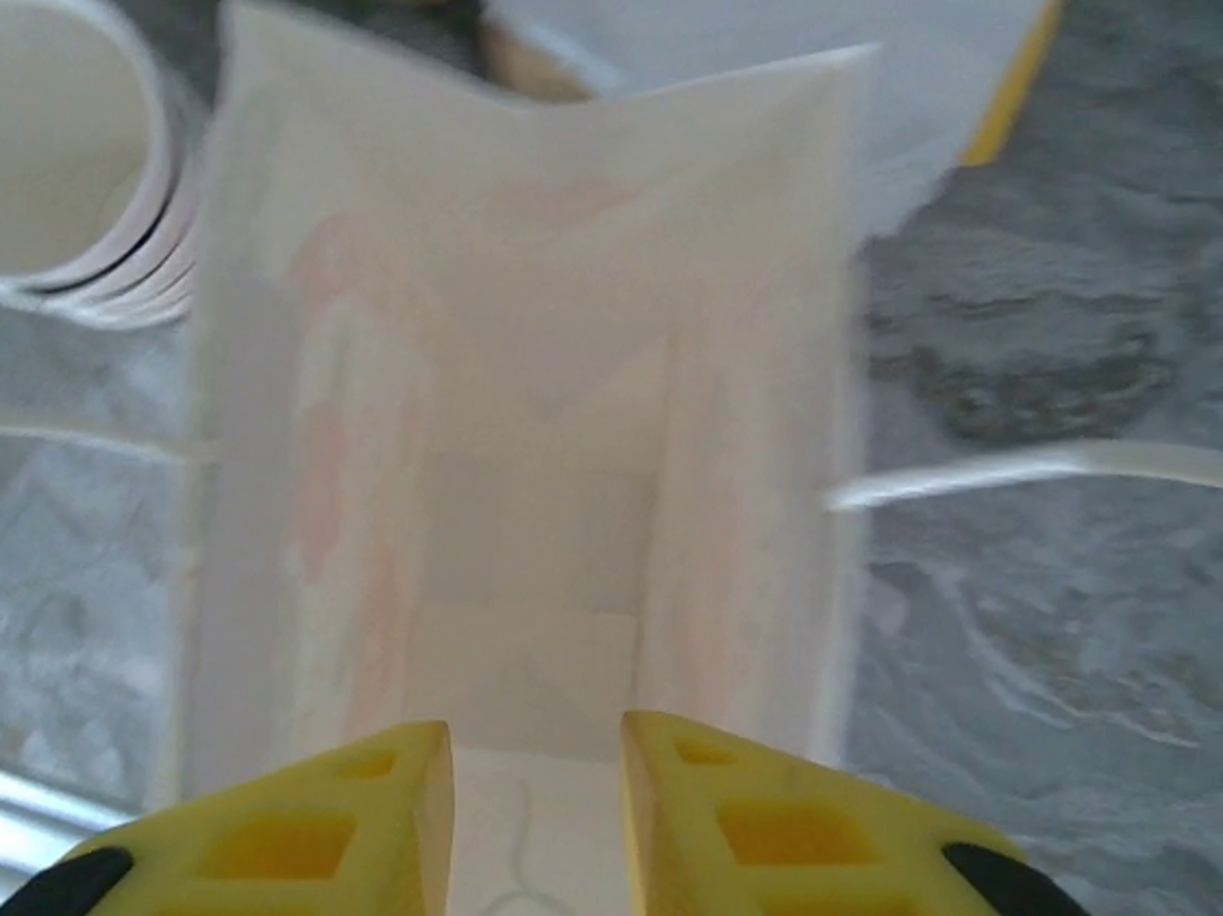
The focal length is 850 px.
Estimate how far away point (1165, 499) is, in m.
0.386
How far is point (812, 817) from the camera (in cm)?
7.1
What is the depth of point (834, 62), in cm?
14.5
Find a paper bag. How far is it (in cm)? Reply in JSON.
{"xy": [529, 418], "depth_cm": 39.3}
